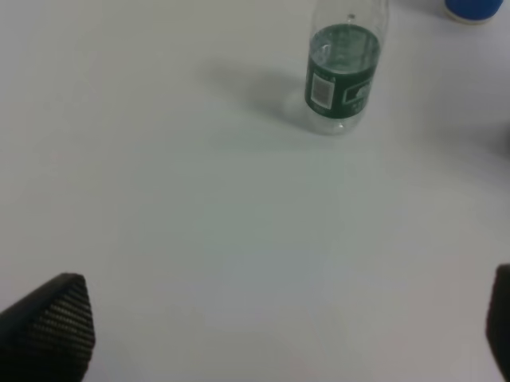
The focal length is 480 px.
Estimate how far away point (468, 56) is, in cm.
50.6
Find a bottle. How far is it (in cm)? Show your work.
Location: (343, 76)
Endpoints: (308, 52), (373, 73)
Apparent size = sqrt((373 - 308)**2 + (73 - 52)**2) = 68 px
Real size ~ 5.5 cm
Distance from the camera = focal length * real size / apparent size = 480 * 5.5 / 68 = 38.8 cm
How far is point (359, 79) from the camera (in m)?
0.388
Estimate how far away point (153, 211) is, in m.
0.389
